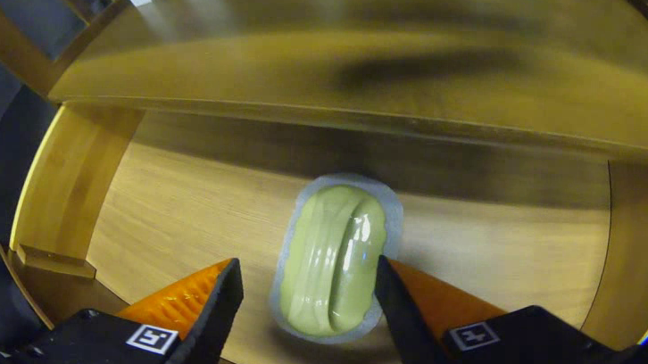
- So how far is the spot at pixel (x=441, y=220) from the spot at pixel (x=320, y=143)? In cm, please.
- 11.7 cm
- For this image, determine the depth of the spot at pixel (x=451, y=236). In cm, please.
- 19.0 cm
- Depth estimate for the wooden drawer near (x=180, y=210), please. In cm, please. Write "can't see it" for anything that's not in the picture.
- 23.9 cm
